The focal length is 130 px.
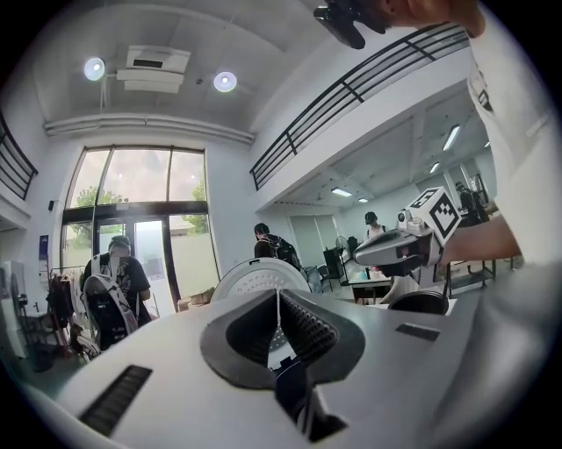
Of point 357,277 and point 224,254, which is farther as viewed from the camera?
point 224,254

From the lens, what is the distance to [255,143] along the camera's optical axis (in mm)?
3672

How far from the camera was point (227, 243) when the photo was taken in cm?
277.9

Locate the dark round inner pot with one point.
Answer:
(421,302)

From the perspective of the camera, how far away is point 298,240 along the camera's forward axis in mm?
4127

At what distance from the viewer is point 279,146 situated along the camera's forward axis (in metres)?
2.789

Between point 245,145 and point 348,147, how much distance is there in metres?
3.433

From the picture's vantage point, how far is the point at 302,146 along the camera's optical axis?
7.783 ft

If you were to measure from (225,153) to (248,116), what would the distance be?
4.240 feet

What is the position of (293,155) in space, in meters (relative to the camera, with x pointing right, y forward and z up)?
(0.348, 2.544, 1.432)

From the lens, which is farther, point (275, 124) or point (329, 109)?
point (275, 124)

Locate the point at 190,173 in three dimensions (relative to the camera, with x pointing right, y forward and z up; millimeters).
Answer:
(-2171, 2907, 1316)

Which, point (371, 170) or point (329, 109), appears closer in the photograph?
point (329, 109)

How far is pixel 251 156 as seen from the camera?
12.786 feet

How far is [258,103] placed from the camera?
2796mm

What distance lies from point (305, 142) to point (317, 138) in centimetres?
47.0

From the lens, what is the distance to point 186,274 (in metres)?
2.279

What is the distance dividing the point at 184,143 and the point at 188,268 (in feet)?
10.472
